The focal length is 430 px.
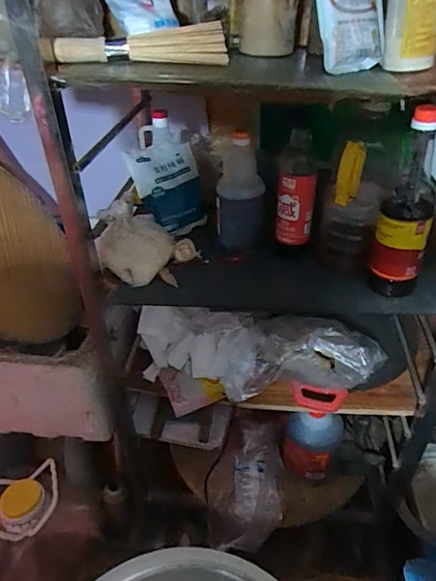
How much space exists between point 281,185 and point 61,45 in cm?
37.3

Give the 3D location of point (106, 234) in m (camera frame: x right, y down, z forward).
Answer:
(-0.184, -0.093, 0.714)

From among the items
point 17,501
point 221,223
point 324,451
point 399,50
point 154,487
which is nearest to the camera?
point 399,50

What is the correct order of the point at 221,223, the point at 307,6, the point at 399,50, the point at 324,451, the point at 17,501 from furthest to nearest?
the point at 324,451, the point at 17,501, the point at 221,223, the point at 307,6, the point at 399,50

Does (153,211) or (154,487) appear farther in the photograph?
(154,487)

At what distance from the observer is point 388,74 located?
0.56 m

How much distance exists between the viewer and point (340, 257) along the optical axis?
28.94 inches

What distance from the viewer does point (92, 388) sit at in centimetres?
87.5

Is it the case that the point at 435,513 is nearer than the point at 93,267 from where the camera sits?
No

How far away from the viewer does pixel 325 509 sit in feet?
3.44

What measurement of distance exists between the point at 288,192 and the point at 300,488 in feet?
2.49

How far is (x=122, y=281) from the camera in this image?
741 mm

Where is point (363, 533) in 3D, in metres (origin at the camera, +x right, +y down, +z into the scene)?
(0.371, 0.621, 1.099)

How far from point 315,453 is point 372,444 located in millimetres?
205

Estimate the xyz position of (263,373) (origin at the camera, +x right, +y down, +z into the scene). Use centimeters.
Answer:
(9.6, 17.6, 91.2)

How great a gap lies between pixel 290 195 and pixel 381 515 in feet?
2.84

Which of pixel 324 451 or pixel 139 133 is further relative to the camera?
pixel 324 451

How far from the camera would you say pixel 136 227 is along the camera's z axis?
0.72 meters

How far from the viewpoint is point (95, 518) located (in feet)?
3.70

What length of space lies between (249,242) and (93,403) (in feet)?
1.51

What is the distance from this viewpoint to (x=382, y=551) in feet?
3.56

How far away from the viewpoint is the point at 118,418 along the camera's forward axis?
96.4cm

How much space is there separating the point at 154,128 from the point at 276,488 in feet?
2.90
